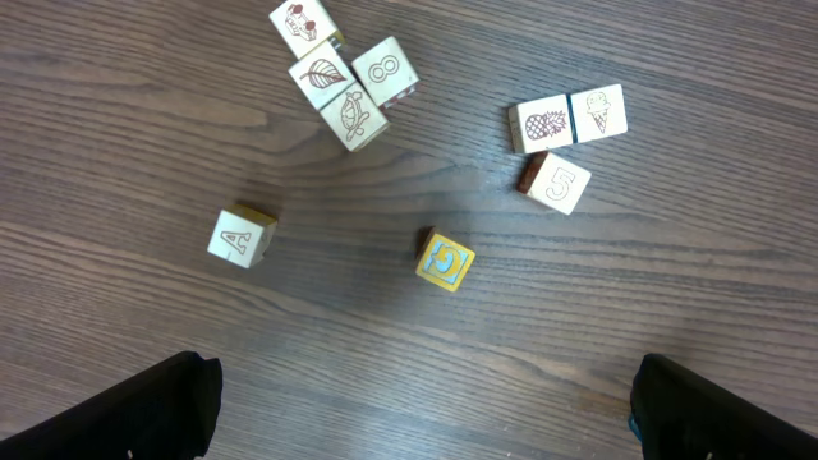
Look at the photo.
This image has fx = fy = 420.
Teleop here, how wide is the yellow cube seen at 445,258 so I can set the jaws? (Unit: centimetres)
~3.0 cm
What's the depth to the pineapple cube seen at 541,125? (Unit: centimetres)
~24.9 cm
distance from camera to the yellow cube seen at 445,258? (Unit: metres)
~0.265 m
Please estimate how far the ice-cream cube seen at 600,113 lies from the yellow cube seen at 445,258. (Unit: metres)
~0.128 m
